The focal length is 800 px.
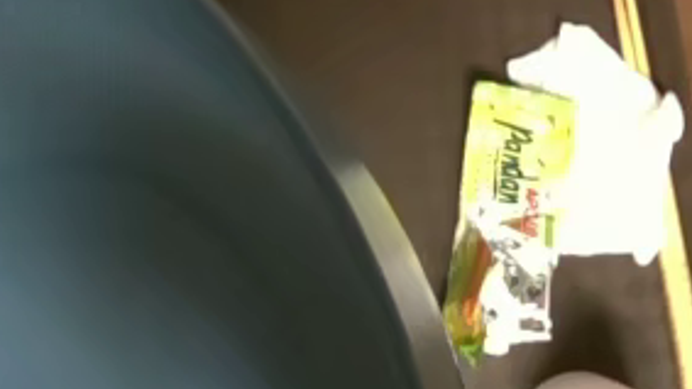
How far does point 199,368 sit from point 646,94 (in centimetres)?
34.5

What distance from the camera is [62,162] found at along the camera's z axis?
0.126 m

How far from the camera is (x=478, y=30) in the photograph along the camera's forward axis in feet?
1.375

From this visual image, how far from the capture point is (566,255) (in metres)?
0.404

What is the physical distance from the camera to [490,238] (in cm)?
39.0

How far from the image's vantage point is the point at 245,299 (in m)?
0.110

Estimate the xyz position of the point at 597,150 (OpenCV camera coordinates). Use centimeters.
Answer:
(13.0, -2.3, 39.7)

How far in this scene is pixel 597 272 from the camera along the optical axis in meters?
0.405

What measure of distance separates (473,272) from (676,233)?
11.9 cm

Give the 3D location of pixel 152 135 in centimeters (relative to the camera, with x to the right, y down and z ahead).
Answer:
(-2.6, -0.8, 11.4)

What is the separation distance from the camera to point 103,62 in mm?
113

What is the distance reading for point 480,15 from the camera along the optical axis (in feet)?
1.379

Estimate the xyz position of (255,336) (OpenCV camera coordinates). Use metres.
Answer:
(-0.012, 0.019, 0.110)

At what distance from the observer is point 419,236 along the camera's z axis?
39.9cm
